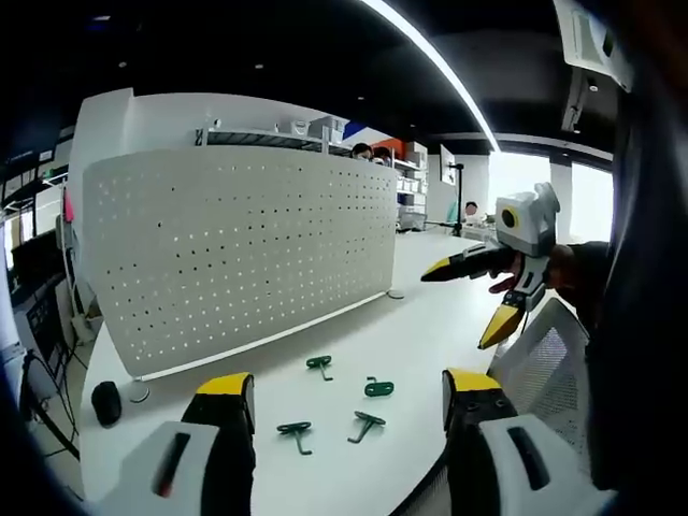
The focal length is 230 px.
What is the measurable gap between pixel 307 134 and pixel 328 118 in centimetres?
38.1

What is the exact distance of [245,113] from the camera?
224.0 centimetres

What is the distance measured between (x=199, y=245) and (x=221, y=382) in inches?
11.34

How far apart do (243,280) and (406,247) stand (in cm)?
113.2

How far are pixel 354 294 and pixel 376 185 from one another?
11.16 inches

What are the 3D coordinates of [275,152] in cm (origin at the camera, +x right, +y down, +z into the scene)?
(-12.4, -20.3, 35.0)

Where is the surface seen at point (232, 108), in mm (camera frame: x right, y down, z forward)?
(-1442, -2025, 2093)

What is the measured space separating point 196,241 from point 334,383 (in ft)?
1.023

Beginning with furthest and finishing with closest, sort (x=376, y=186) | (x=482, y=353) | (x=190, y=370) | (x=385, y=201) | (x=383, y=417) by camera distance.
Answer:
1. (x=385, y=201)
2. (x=376, y=186)
3. (x=482, y=353)
4. (x=190, y=370)
5. (x=383, y=417)

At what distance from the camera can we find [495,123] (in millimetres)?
3040

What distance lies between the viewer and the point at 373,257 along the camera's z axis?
0.604 m

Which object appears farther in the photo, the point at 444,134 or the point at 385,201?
the point at 444,134

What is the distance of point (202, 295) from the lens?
0.320 m

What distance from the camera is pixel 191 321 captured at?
312mm

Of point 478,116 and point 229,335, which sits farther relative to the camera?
point 478,116

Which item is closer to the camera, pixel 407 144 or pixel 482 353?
pixel 482 353

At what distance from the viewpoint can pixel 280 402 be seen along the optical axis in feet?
0.922

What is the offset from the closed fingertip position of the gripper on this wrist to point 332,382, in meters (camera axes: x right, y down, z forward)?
(-0.019, 0.132, 0.206)

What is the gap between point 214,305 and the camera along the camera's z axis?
33.8 cm

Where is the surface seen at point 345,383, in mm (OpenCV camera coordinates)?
(-1, 183, 329)

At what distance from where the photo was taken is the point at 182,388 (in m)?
0.263

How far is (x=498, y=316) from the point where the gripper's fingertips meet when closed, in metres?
0.157

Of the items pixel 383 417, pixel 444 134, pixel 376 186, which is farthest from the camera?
pixel 444 134

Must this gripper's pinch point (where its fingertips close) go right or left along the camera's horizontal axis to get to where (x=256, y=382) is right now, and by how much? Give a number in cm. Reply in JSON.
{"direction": "left", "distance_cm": 14.4}

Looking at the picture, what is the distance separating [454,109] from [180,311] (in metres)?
4.526

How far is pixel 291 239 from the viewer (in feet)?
1.377

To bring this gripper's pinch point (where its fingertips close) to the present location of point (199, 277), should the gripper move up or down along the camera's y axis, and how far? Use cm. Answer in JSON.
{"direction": "up", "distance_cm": 3.4}
